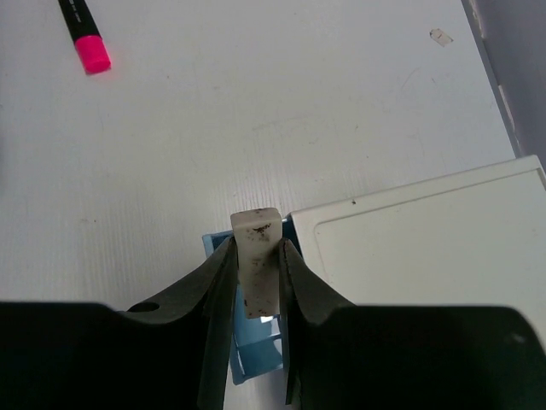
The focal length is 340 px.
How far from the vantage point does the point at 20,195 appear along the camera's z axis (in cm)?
30.7

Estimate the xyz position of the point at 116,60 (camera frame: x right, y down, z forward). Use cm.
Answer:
(-16.8, -16.0, 35.4)

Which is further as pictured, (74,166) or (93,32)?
(93,32)

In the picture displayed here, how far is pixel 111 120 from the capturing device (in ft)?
1.11

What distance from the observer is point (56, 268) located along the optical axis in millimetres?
298

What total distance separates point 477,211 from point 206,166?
243 mm

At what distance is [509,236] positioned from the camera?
0.641 ft

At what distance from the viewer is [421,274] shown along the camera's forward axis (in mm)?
181

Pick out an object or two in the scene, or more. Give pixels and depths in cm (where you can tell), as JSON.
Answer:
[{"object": "open light blue drawer", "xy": [254, 354]}, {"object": "pink capped highlighter", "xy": [86, 38], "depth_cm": 33.7}, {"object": "grey-white eraser block", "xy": [257, 225], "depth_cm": 13.8}]

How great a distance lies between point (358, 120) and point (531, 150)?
0.24 meters

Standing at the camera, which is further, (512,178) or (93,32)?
(93,32)

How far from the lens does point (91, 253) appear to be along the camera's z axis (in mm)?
305

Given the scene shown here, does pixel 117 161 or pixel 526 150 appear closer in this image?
pixel 117 161

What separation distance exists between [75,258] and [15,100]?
17.2 centimetres

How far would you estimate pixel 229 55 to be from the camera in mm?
377

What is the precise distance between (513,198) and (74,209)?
0.35 metres

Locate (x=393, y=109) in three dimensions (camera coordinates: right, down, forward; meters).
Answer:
(0.143, -0.119, 0.396)

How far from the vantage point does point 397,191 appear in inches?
7.55
